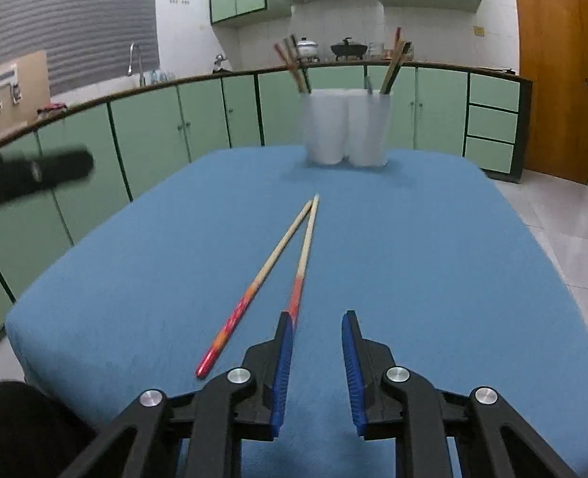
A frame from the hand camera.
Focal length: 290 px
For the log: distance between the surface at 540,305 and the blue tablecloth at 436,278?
10 centimeters

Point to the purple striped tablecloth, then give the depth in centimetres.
Purple striped tablecloth not found

